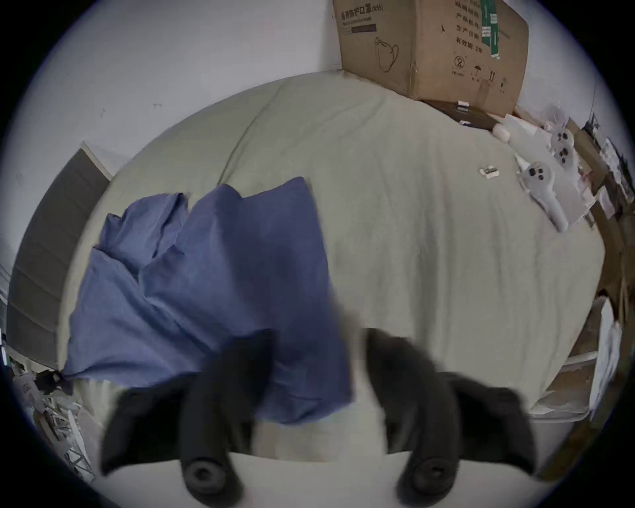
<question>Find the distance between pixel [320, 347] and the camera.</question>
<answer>Around 5.2 inches.</answer>
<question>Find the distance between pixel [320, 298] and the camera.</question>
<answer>Around 5.9 inches.</answer>
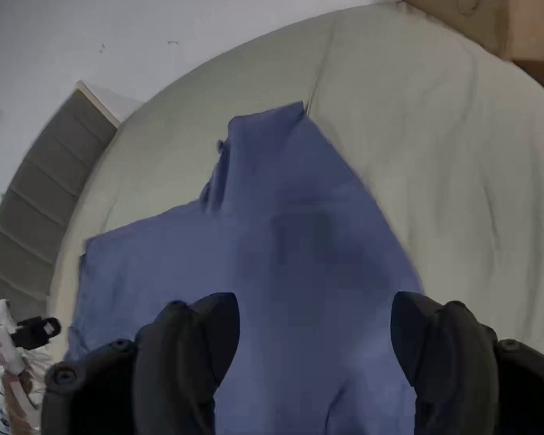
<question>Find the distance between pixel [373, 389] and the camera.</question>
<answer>Around 5.3 inches.</answer>
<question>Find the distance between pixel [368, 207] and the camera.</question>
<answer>Around 8.0 inches.</answer>
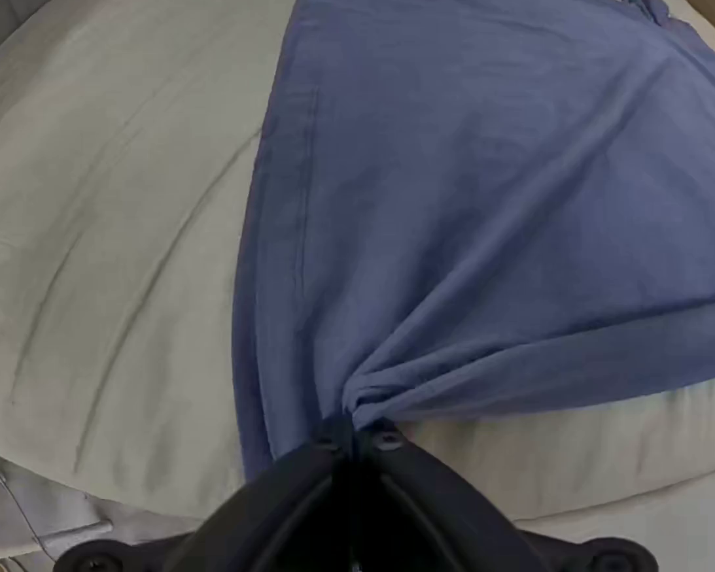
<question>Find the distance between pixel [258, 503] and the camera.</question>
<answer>Around 2.7 inches.</answer>
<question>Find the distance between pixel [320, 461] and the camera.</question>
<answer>Around 3.4 inches.</answer>
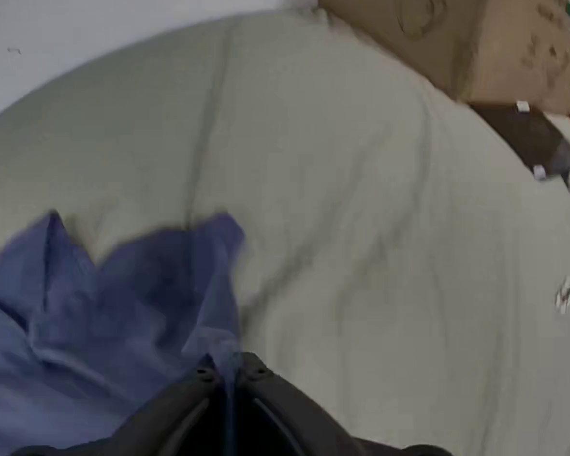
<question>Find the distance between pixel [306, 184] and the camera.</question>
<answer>Around 10.1 inches.</answer>
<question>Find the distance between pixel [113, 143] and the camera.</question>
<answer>Around 12.3 inches.</answer>
